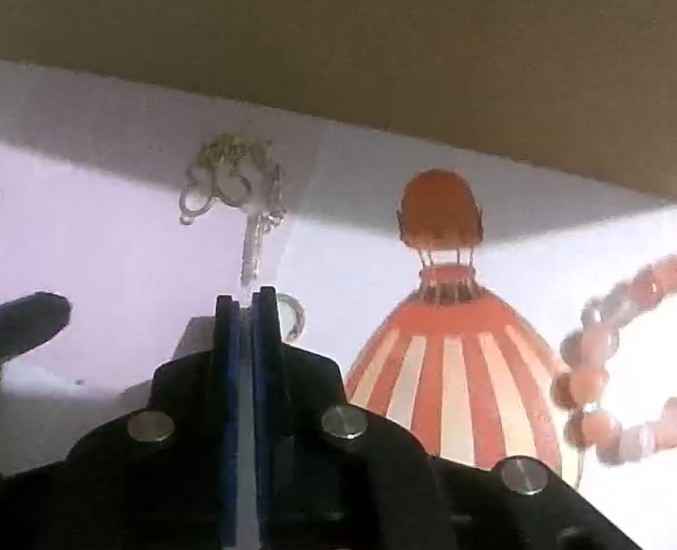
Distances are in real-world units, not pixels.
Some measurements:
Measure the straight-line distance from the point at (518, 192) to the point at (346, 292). roughly 0.051 meters
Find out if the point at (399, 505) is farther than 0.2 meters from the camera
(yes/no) No.
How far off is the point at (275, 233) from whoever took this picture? 0.142 meters from the camera.
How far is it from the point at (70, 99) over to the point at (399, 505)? Straight line: 0.149 meters.
